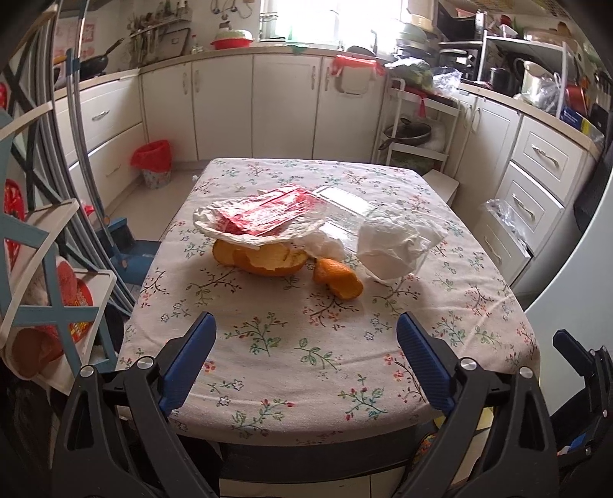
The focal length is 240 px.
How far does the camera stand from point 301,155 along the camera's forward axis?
4.454 ft

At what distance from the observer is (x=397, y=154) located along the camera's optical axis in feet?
3.63

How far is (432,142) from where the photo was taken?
1049 millimetres

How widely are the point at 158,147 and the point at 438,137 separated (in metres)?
1.61

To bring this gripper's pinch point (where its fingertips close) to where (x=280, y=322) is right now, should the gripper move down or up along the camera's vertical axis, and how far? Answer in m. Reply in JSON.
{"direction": "down", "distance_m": 0.035}

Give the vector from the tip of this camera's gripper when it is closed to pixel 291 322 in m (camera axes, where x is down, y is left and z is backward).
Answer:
(0.035, 0.013, -0.084)

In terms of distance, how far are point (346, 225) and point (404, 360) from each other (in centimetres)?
20.0

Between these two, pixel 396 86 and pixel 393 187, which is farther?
pixel 396 86

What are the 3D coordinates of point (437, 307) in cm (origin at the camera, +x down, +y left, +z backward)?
(6.7, -15.2, -23.5)

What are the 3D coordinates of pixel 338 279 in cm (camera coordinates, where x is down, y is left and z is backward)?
(3.0, -3.3, -23.2)

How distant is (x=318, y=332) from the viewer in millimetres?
209

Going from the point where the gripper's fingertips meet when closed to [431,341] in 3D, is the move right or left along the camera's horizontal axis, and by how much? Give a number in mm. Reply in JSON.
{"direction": "right", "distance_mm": 52}

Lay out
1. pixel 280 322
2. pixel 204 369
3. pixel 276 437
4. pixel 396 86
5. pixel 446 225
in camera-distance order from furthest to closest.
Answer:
pixel 396 86, pixel 446 225, pixel 280 322, pixel 204 369, pixel 276 437

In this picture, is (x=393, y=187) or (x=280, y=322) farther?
(x=393, y=187)

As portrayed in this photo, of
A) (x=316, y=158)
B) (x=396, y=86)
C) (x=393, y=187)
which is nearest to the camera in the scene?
(x=393, y=187)

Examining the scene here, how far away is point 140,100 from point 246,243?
1536mm

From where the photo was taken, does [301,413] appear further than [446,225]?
No

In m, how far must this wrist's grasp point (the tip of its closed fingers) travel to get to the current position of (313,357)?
0.08

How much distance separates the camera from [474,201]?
35.18 inches

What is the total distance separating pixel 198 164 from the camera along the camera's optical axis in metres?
1.35

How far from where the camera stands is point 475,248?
320 millimetres

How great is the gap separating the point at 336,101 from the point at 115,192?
133.9 centimetres

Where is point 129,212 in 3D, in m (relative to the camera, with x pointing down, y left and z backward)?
(-0.203, 0.968, -1.026)

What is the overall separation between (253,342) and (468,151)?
1244mm

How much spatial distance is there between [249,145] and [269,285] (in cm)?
128.3

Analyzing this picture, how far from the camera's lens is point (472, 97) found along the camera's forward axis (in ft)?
2.51

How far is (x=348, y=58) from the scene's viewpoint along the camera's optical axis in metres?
0.86
